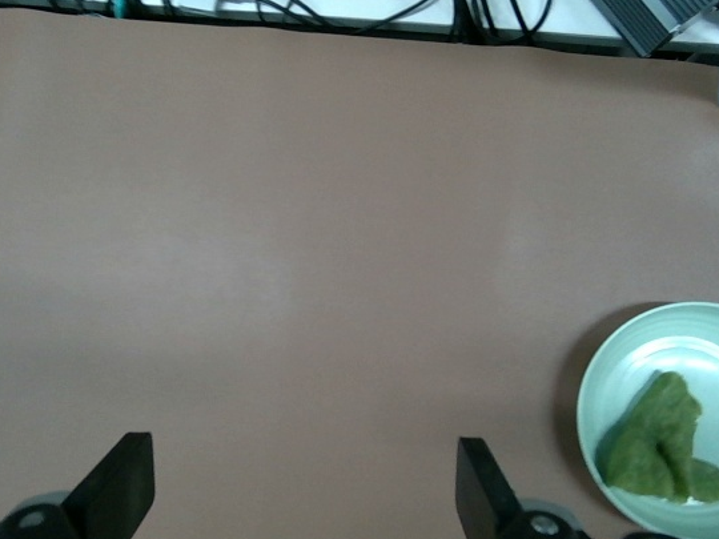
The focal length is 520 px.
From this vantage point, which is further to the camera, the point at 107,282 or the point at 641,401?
the point at 107,282

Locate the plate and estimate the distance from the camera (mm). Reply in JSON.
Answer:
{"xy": [614, 382], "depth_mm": 462}

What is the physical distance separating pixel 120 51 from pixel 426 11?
0.311 m

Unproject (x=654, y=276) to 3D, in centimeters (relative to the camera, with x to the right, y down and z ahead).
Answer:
(26.6, 0.6, 47.4)

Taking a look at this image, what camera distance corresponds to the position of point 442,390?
0.474m

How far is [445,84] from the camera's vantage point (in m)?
0.494

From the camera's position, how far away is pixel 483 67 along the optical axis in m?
0.494

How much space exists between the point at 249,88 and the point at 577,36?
1.055ft

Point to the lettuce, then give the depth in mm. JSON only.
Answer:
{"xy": [661, 437], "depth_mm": 442}

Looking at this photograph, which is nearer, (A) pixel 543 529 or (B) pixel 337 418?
(A) pixel 543 529

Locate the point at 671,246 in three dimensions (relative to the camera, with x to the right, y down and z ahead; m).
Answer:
(0.282, -0.021, 0.475)

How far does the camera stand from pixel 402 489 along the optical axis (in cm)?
46.9

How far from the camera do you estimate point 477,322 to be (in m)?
0.477

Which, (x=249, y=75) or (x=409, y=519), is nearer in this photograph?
(x=409, y=519)

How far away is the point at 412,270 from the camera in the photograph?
1.585 feet

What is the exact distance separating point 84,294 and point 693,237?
57.4 centimetres

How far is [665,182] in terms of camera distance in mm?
480

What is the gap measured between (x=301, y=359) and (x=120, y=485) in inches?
13.98

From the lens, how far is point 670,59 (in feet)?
1.684
